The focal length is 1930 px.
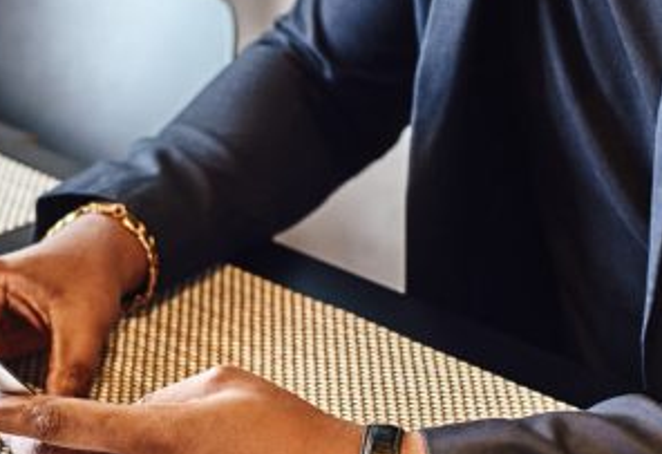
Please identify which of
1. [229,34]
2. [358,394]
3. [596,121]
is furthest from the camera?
[229,34]

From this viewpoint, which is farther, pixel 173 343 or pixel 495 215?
pixel 495 215

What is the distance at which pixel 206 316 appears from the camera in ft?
4.29

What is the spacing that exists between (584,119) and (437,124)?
0.40 ft

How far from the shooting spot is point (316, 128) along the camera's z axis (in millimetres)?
1537

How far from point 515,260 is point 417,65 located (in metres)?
0.18

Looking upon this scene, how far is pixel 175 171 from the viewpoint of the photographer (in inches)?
55.2

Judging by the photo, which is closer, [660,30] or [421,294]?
[660,30]

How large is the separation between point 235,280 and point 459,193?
25 centimetres

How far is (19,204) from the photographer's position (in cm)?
148

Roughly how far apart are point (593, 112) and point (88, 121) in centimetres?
58

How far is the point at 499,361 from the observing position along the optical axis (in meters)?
1.24

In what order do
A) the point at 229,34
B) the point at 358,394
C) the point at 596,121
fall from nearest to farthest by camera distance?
the point at 358,394, the point at 596,121, the point at 229,34

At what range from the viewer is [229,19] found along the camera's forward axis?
67.3 inches

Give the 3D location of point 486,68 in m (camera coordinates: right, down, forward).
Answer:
(0.12, -0.12, 1.50)

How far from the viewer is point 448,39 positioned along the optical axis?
148 cm

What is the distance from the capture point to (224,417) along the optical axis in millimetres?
1029

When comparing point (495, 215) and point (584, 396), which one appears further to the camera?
point (495, 215)

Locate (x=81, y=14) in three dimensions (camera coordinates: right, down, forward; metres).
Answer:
(-0.24, -0.21, 1.86)

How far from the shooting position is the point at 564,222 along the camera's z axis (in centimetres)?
153

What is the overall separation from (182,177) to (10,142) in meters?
0.27

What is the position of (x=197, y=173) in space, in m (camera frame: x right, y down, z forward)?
(-0.10, -0.04, 1.40)

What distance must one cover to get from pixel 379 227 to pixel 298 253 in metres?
1.28
